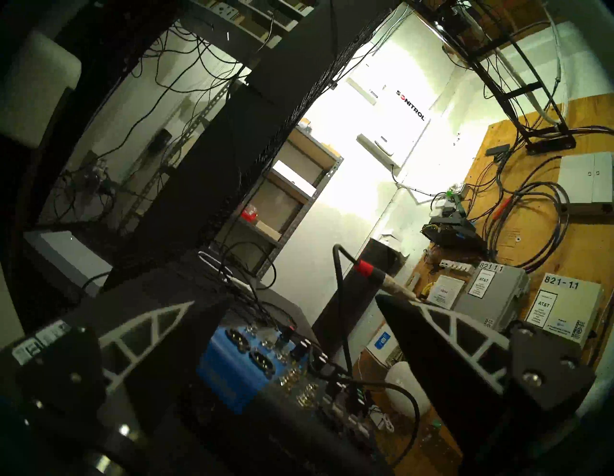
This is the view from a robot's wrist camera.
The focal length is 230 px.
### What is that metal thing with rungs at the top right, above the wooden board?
A black ladder-style cable rack

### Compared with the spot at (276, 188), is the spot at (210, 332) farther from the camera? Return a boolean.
False

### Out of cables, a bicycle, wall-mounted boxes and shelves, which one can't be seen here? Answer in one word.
Bicycle

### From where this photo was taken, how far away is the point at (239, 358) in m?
0.143 meters

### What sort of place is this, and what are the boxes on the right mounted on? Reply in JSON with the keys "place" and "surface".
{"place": "equipment or wiring room", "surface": "wooden board"}

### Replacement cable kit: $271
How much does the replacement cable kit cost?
$271

